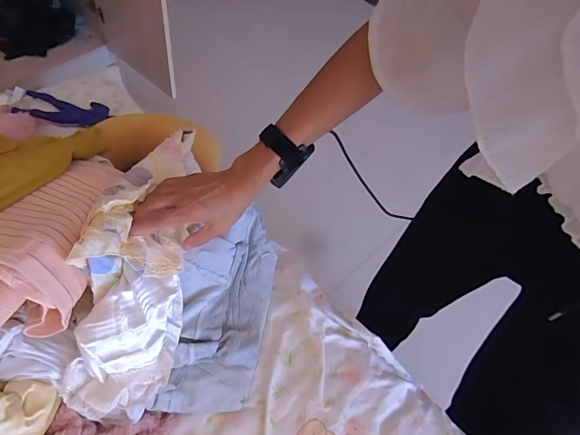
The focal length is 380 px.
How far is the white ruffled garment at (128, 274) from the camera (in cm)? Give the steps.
Edges: (168, 138), (137, 421)
Actual span ≈ 34.8 cm
Apparent span = √((168 − 137)² + (421 − 138)²) = 285 px
Depth = focal length × actual span ÷ apparent span = 380 × 34.8 ÷ 285 = 46.4 cm
